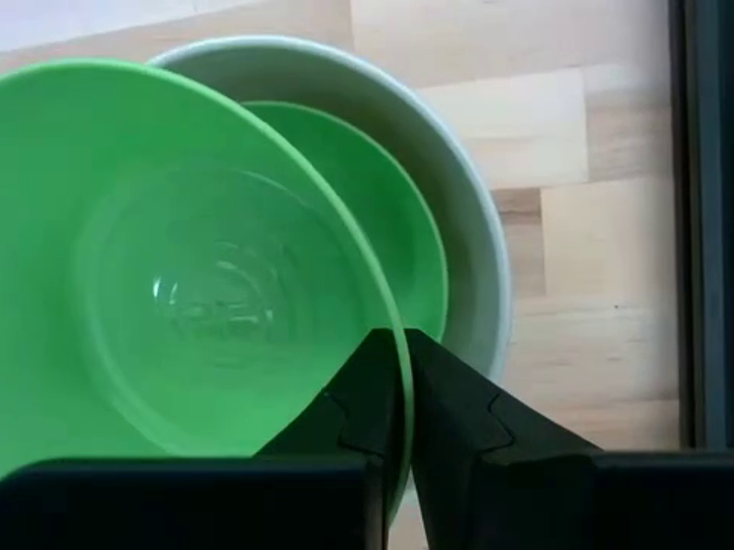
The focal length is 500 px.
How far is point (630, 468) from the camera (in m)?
0.035
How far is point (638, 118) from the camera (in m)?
0.186
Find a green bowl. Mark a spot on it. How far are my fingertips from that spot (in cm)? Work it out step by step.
Where the fingertips would meet: at (408, 357), depth ≈ 10.9 cm
Green bowl: at (384, 199), depth ≈ 15.7 cm
Forward = object depth - fingertip depth = 15.7 - 10.9 = 4.8 cm
Right of the fingertips ≈ -0.3 cm
Down from the fingertips ≈ -4.1 cm
Distance = √(forward² + right² + down²) = √(4.8² + (-0.3)² + (-4.1)²) = 6.3 cm
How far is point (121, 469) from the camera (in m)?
0.034
